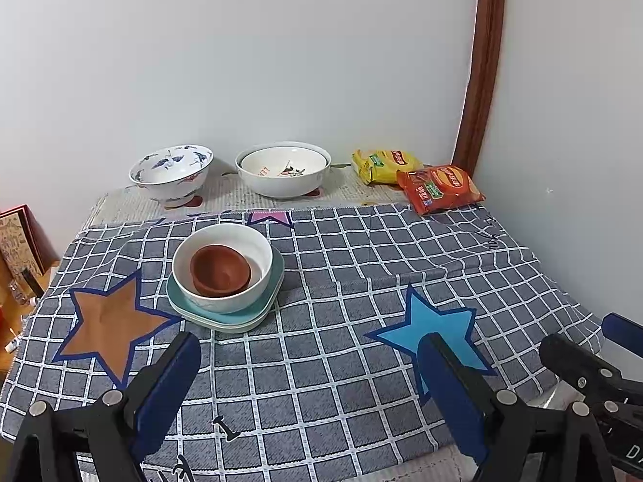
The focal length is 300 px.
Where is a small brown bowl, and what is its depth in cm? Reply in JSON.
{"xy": [221, 271], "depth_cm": 35.9}
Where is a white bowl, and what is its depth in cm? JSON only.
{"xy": [242, 238], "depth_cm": 37.5}
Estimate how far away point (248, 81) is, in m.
0.558
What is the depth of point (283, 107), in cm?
61.5
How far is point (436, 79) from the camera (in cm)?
62.9
